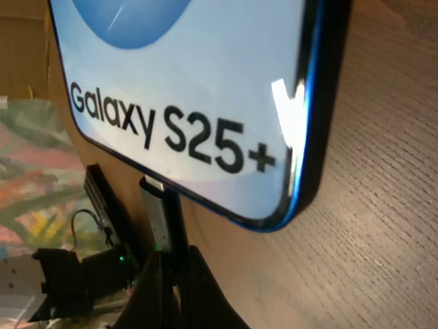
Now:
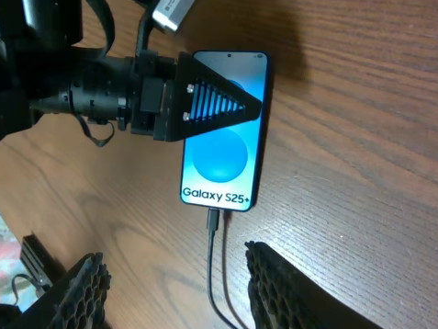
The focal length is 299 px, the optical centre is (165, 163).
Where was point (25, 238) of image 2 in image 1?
[89, 168]
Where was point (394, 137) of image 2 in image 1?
out of view
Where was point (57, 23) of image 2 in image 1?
out of view
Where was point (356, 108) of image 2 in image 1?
out of view
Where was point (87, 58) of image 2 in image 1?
moved
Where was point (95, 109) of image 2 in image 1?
moved
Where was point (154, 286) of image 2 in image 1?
[240, 285]
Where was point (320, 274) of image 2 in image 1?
out of view
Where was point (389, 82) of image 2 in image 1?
out of view
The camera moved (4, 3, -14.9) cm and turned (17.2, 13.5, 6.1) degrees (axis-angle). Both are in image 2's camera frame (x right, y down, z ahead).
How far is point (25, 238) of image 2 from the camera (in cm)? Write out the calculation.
Same point in image 1: (89, 168)
Lens distortion: small
Without the rotation = (89, 168) rotated by (-17.2, -13.5, -6.1) degrees = (6, 280)
Parallax in y = 280 - 238 = 42 px
Pixels from centre = 280 - 163 = 117 px
Depth = (focal length * move down - pixels from centre * move ahead) / parallax = (299 * 3 - 117 * (-14.9)) / 42 = (897 - (-1743.3)) / 42 = 2640.3 / 42 = 62.9 cm
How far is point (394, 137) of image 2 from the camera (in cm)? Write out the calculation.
Same point in image 1: out of view, so can't triangulate
Estimated depth ≈ 22.5 cm
